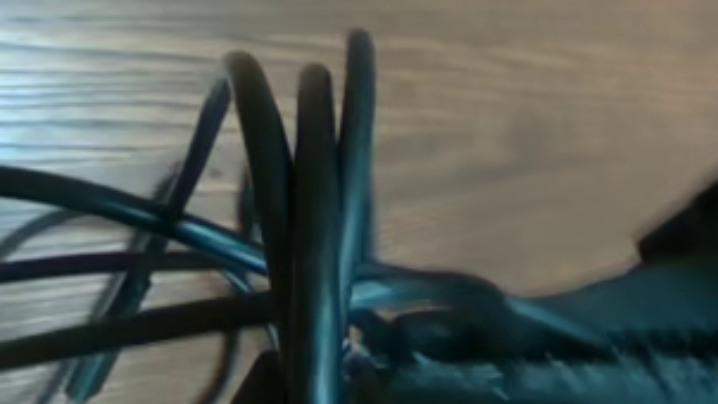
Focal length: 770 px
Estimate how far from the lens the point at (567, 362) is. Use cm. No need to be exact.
15
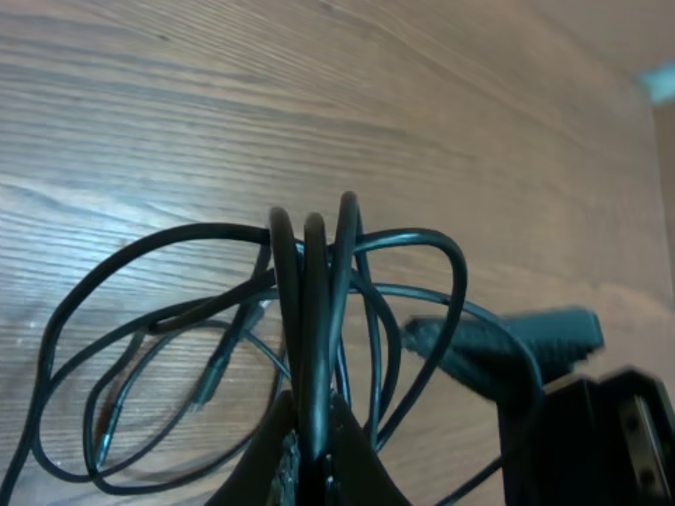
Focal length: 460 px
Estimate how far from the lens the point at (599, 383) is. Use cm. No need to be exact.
20
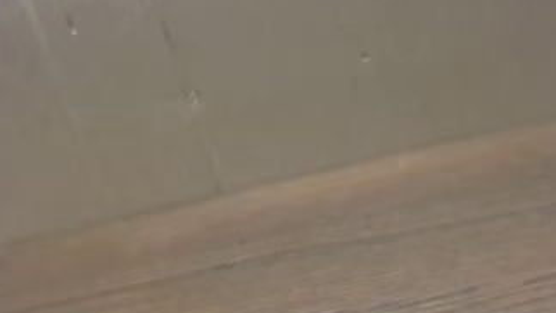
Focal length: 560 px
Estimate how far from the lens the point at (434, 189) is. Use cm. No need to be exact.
52
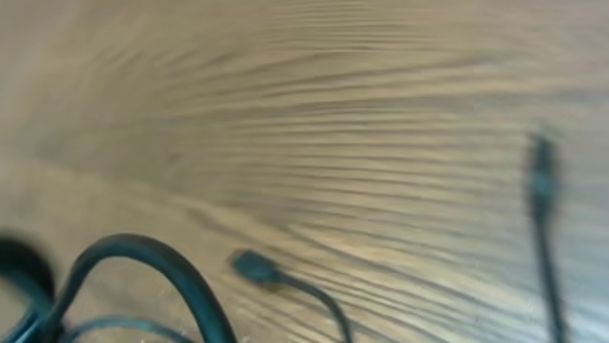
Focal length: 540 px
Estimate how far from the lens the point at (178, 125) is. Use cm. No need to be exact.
39
